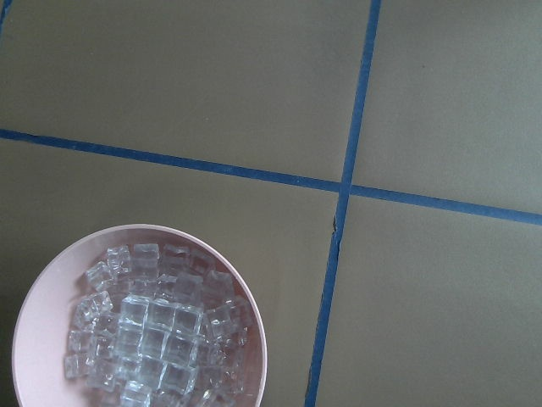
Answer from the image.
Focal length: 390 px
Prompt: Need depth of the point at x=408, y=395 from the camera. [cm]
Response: That's 37.6 cm.

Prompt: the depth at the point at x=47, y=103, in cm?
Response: That's 42.4 cm.

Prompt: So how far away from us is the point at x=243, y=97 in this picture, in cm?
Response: Close to 40.9 cm.

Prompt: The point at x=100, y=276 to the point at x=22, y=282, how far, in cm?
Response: The distance is about 12.4 cm.

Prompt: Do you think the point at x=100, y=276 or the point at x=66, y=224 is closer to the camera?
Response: The point at x=100, y=276, I think.

